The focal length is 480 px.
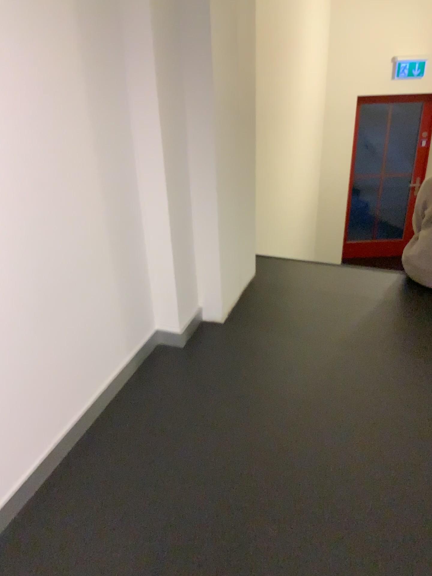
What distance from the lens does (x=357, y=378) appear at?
2.07 metres

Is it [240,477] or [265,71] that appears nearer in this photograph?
[240,477]

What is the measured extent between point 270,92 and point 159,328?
93.7 inches

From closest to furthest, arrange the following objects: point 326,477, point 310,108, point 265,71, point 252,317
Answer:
point 326,477 < point 252,317 < point 265,71 < point 310,108

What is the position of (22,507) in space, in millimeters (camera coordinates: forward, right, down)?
(1537, -612, 692)

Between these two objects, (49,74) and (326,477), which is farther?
(326,477)

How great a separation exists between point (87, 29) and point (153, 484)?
149cm

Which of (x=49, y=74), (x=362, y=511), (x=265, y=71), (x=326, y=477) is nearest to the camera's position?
(x=49, y=74)

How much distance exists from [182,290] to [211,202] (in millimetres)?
438

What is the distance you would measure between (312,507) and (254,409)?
0.47 meters

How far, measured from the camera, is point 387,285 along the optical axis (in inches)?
110

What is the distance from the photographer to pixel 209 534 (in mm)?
1452

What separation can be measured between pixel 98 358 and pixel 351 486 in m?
1.02

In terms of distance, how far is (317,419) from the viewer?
73.5 inches

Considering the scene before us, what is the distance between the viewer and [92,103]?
162 centimetres

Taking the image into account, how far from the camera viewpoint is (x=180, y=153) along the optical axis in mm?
2069

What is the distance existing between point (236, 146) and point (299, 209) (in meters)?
2.43

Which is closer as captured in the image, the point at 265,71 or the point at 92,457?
the point at 92,457

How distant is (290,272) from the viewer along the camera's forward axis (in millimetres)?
2988

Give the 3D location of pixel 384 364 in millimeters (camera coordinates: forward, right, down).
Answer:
(2139, 746, 339)

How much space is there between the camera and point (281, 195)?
4.44 m

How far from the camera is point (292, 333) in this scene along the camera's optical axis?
2393mm

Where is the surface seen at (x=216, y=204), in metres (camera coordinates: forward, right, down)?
(2.19, 0.00, -0.38)
